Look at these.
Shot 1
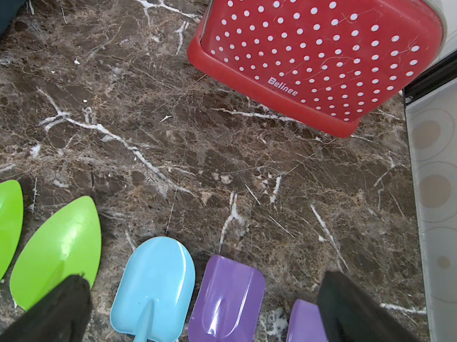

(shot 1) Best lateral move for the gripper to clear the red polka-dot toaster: left.
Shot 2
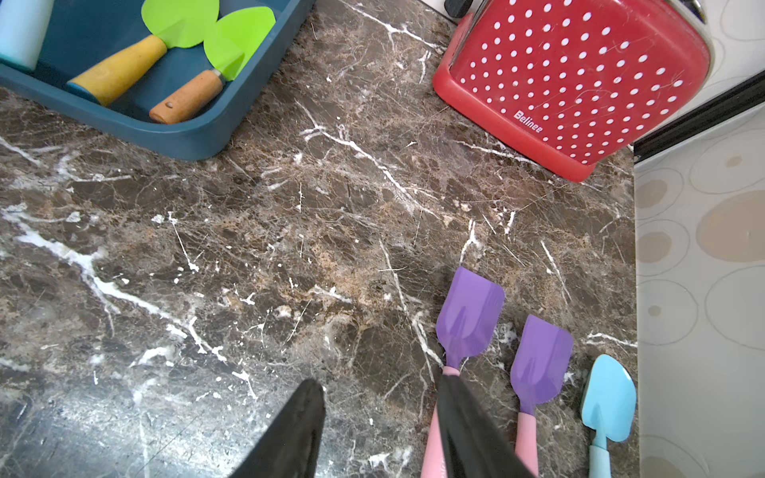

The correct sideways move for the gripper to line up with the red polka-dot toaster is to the right.
